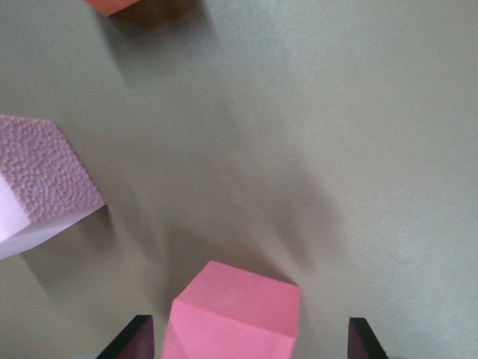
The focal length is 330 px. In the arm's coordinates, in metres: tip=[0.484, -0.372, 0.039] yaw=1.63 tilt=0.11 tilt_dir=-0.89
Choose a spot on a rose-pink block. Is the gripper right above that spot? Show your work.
Rose-pink block: at (229, 338)
Spot straight below the gripper: (251, 334)
Offset right in the image ≈ -0.006 m
Offset up in the image ≈ 0.009 m
Image right, in the arm's axes = (cos(yaw), sin(yaw)) = (cos(1.63), sin(1.63)) = (-0.059, 0.998)
Image up, in the arm's axes = (-sin(yaw), cos(yaw)) = (-0.998, -0.059)
Move = offset right × image right + offset up × image up = -0.006 × (-0.059, 0.998) + 0.009 × (-0.998, -0.059) = (-0.009, -0.007) m
Target = tip + move = (0.484, -0.372) + (-0.009, -0.007) = (0.475, -0.379) m
Length of the move = √((-0.009)² + (-0.007)²) = 0.011 m
Lined up (within 0.02 m)? 0.011 < 0.02, so yes
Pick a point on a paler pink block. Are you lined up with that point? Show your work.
Paler pink block: at (34, 184)
Spot straight below the gripper: (251, 334)
Offset right in the image ≈ -0.106 m
Offset up in the image ≈ 0.076 m
Image right, in the arm's axes = (cos(yaw), sin(yaw)) = (cos(1.63), sin(1.63)) = (-0.059, 0.998)
Image up, in the arm's axes = (-sin(yaw), cos(yaw)) = (-0.998, -0.059)
Move = offset right × image right + offset up × image up = -0.106 × (-0.059, 0.998) + 0.076 × (-0.998, -0.059) = (-0.070, -0.110) m
Target = tip + move = (0.484, -0.372) + (-0.070, -0.110) = (0.414, -0.482) m
Length of the move = √((-0.070)² + (-0.110)²) = 0.130 m
Lined up (within 0.02 m)? 0.130 ≥ 0.02, so no
